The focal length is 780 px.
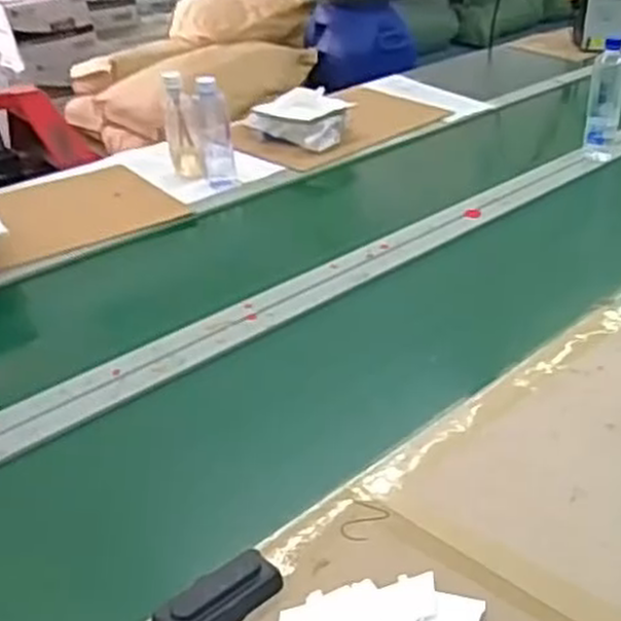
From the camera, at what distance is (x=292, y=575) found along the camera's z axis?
68.4 cm

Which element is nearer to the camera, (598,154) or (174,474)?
(174,474)

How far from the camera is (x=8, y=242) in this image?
1285 millimetres

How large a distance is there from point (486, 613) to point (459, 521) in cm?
12.9

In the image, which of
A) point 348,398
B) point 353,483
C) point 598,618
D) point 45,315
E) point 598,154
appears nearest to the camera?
point 598,618

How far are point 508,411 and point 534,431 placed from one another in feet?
0.155

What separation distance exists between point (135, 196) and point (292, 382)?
728 mm

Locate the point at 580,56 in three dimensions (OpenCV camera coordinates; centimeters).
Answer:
(83.4, -77.1, 245.4)

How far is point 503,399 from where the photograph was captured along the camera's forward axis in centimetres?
90.8

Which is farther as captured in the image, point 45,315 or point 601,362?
point 45,315

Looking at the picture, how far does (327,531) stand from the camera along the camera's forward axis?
2.398 feet

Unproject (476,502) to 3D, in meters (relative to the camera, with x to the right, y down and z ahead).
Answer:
(0.167, 0.193, 0.756)

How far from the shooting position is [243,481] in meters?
0.852

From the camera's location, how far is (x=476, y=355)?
99.0 cm

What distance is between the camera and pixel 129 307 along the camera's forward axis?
1.431m

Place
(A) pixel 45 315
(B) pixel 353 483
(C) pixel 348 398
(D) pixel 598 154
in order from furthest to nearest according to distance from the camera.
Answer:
(D) pixel 598 154 → (A) pixel 45 315 → (C) pixel 348 398 → (B) pixel 353 483

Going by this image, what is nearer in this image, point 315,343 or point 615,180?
point 315,343

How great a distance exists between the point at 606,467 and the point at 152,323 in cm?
90.8

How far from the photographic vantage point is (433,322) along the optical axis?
3.417ft

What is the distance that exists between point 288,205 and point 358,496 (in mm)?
946

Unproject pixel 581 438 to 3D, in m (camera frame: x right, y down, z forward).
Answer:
(0.301, 0.140, 0.824)

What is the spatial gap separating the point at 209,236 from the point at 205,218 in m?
0.040

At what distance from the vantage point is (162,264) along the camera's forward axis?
1.458m
